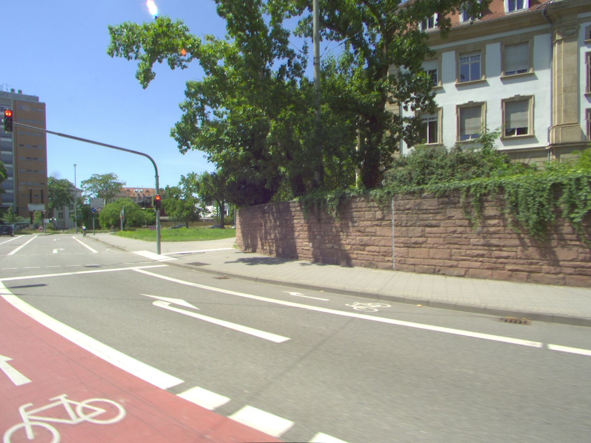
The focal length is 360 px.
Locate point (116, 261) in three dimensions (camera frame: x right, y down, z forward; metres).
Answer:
(-8.02, 1.74, 15.80)

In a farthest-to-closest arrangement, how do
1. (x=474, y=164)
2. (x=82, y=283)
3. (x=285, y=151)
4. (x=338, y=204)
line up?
(x=285, y=151) → (x=338, y=204) → (x=474, y=164) → (x=82, y=283)

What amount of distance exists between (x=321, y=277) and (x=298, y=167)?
17.0 feet

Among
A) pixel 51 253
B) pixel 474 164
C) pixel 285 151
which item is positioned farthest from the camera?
pixel 51 253

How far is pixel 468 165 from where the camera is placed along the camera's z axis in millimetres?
10529

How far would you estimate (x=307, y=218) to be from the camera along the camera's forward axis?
45.9 feet

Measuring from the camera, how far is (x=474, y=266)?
9676mm

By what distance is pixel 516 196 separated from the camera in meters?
8.93

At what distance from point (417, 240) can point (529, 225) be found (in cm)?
277

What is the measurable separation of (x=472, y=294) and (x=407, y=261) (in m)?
2.98

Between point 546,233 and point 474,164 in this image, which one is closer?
point 546,233

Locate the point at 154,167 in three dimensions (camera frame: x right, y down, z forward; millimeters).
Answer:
(-7701, -2827, 19557)

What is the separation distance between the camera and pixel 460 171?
1045 centimetres

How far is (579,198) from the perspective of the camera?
8.26 m

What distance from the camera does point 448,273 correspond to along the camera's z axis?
10074 millimetres

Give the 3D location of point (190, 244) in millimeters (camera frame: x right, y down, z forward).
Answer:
(-7777, 1598, 26354)

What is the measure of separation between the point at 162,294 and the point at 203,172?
2114 inches

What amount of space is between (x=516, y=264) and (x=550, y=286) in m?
0.79

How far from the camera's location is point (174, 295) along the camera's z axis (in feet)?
27.0

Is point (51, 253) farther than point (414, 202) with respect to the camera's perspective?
Yes

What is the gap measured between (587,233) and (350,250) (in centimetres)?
623

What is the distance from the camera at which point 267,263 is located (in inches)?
548

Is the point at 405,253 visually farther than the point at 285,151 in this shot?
No
